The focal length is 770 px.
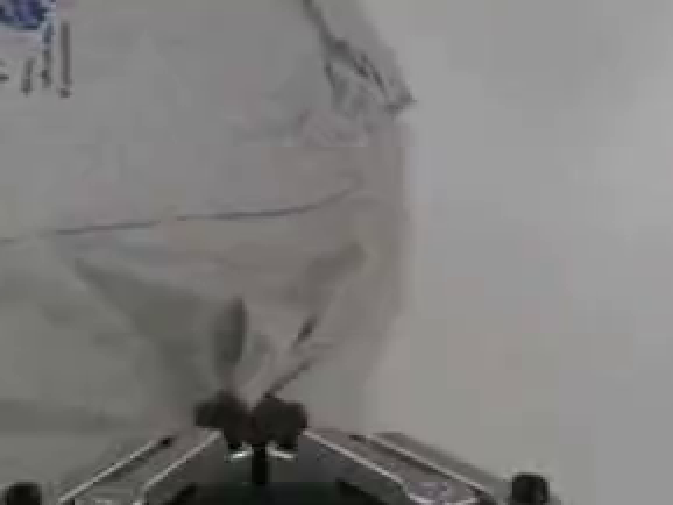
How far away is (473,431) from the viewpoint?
0.245m

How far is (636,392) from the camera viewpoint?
26.9cm

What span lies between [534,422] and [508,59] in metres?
0.292

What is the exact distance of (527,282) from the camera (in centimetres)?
31.1

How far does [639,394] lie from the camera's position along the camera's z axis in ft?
0.881

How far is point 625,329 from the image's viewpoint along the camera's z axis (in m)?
0.296

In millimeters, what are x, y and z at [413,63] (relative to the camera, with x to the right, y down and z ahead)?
(44, -113, 472)

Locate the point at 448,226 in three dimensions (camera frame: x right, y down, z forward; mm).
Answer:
(46, -11, 333)

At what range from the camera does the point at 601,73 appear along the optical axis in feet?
1.579

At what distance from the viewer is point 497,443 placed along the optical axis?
0.798ft

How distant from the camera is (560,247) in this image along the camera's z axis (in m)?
0.332

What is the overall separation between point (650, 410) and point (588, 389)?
0.020 metres

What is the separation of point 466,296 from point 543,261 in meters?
0.044

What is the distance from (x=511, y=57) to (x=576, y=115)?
0.075 meters

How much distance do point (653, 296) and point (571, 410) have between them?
79 millimetres

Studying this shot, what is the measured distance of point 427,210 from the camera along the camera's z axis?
342mm

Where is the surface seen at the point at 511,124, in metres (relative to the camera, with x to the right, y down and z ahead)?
(0.089, -0.067, 0.417)
